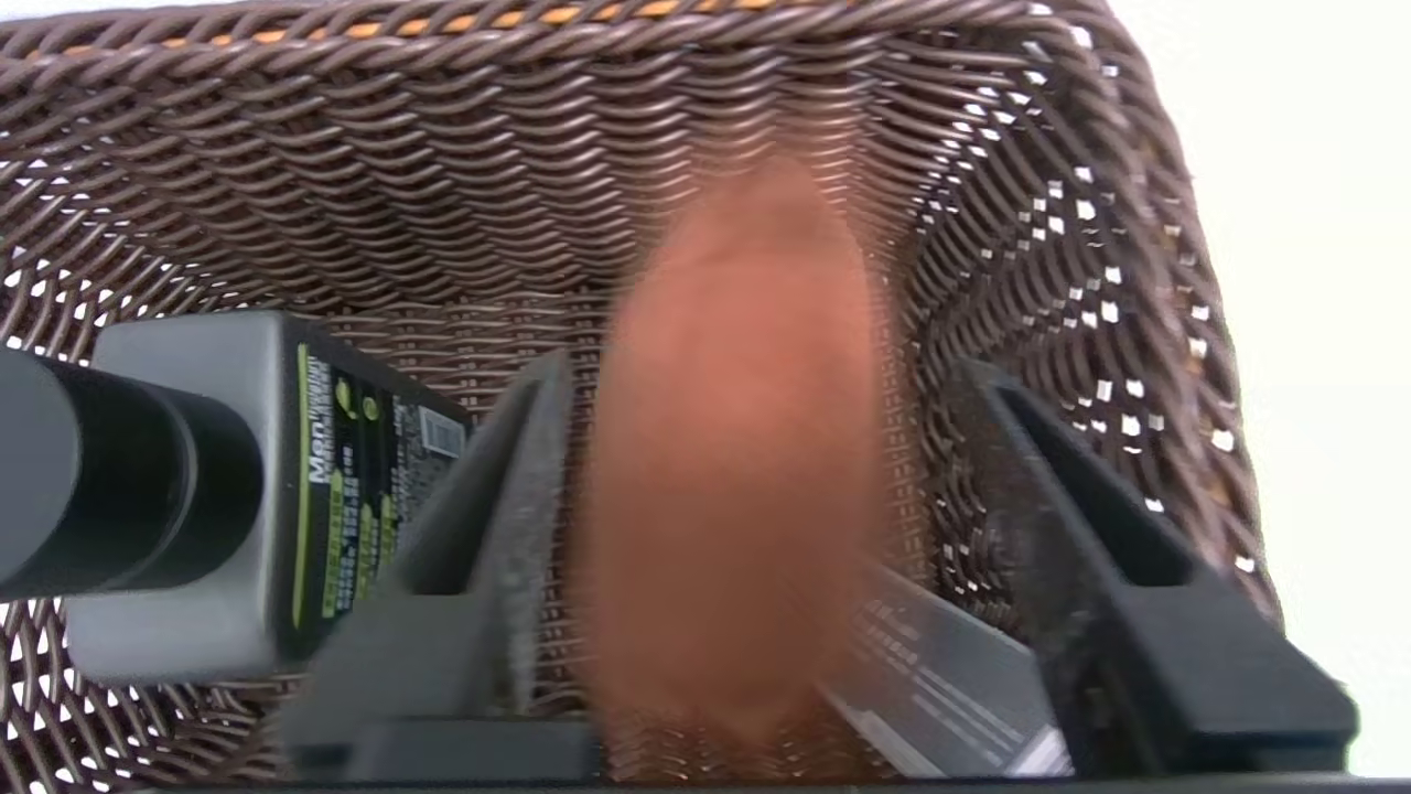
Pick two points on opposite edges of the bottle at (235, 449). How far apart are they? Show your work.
True span ~ 6.2 cm
Opposite edges: (235, 312), (235, 676)
Span in the image = 676 - 312 = 364 px
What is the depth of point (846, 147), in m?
0.189
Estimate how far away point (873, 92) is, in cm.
17.1
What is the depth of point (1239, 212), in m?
0.251
